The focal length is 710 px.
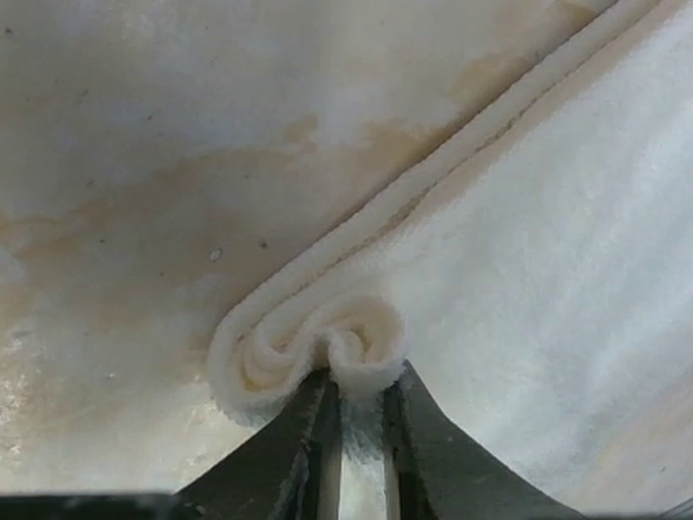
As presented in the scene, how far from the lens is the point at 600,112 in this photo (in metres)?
0.147

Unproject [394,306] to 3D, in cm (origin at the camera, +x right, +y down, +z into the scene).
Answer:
(1.0, 1.0, 14.9)

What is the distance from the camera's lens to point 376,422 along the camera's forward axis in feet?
0.470

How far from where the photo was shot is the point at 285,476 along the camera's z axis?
0.085 m

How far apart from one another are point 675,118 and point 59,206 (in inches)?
5.33

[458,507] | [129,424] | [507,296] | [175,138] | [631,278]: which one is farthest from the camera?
[631,278]

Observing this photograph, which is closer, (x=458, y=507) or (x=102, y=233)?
(x=458, y=507)

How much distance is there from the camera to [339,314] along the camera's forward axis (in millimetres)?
143

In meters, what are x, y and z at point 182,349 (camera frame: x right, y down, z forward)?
(-0.031, 0.017, 0.133)

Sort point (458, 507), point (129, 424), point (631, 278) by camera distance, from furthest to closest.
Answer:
point (631, 278) → point (129, 424) → point (458, 507)

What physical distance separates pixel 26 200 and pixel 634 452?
394 millimetres

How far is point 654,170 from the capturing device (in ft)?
0.568

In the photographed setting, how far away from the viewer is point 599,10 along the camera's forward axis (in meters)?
0.143

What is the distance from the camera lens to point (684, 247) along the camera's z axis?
208mm

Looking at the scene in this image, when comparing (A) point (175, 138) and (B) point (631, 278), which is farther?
(B) point (631, 278)

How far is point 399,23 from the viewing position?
117 mm

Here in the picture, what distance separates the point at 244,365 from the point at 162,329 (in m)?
0.021

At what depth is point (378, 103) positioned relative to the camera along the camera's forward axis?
0.409 ft

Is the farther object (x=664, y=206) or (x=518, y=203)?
(x=664, y=206)

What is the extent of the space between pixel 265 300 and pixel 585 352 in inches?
4.67

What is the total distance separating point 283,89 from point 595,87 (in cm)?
6.7

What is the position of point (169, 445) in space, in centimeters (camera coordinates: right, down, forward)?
(-3.7, 3.9, 14.8)

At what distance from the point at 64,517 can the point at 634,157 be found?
0.159 meters
